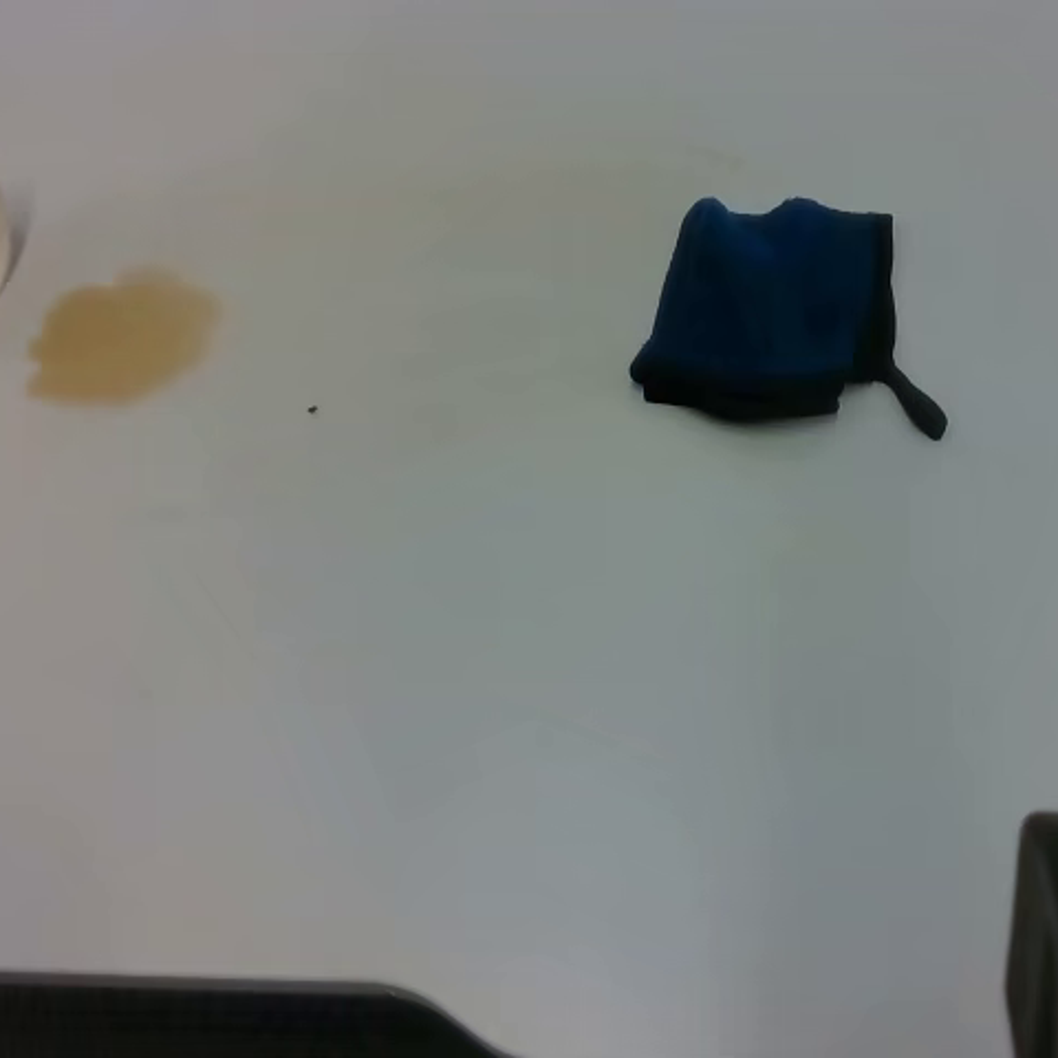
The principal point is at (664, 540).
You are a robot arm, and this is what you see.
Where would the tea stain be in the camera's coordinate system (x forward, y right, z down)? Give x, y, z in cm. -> (60.9, -24.7, -9.0)
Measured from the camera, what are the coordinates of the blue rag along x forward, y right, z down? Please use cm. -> (59.8, 5.0, -10.1)
